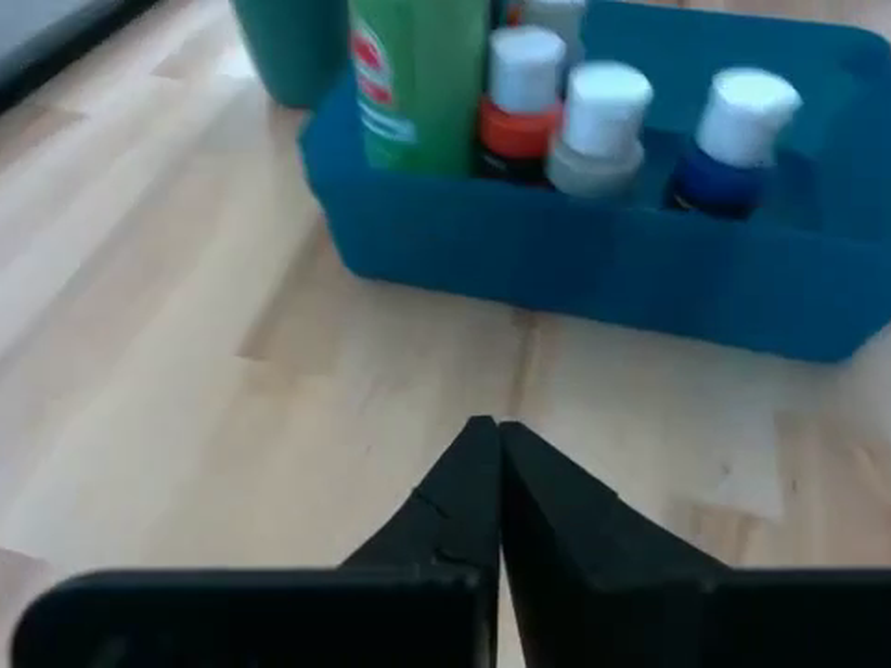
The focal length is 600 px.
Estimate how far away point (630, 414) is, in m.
0.24
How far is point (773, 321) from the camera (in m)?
0.24
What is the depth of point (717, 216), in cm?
22.4
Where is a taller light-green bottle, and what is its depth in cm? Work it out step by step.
Location: (420, 77)
Edge pixels: (357, 88), (481, 88)
Size in the image = 481 − 357 = 124 px
True size ≈ 4.7 cm
Depth = focal length × true size / size in the image = 600 × 4.7 / 124 = 22.7 cm
